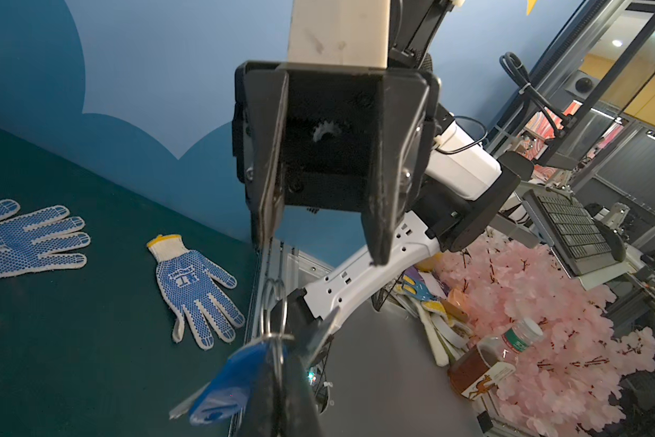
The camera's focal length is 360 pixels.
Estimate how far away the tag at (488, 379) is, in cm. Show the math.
Actual size ≈ 10.8 cm
Edges: (466, 397), (510, 363)
Size in pixels = √((510 - 466)² + (397 - 363)²) = 56 px
Distance from the camera = focal length · actual size / size in pixels = 360 · 10.8 / 56 = 69.4 cm
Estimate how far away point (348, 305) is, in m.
0.480
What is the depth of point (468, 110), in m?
0.677
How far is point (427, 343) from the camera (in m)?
0.818
